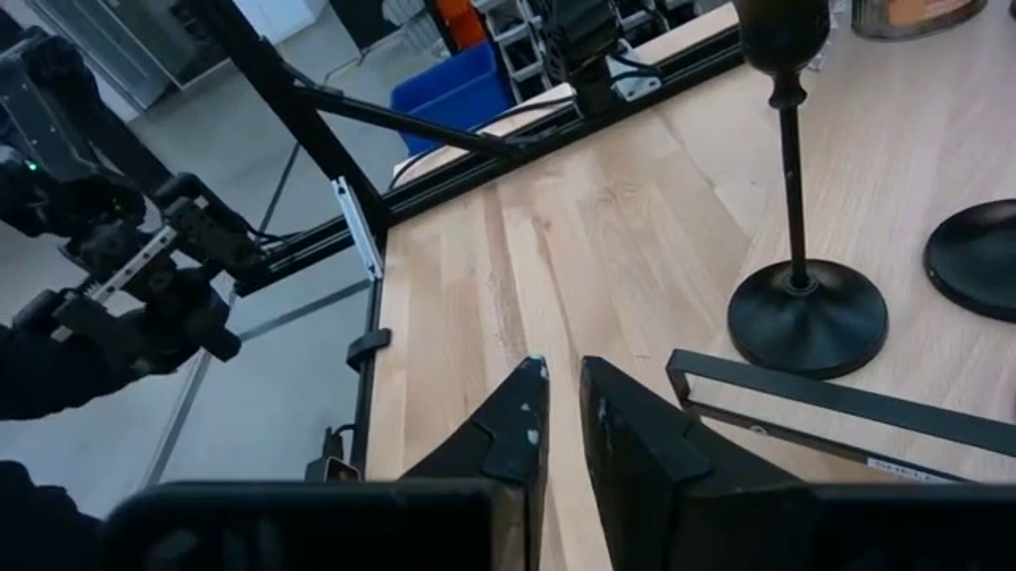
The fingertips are 293 millimeters off the table.
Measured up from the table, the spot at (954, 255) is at 158 millimeters.
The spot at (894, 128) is 147 millimeters above the table.
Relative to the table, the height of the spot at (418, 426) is 0 millimeters.
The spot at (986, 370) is 149 millimeters above the table.
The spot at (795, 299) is 171 millimeters above the table.
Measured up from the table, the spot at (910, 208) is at 148 millimeters.
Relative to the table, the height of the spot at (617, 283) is 0 millimeters.
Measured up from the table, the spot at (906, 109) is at 147 millimeters.
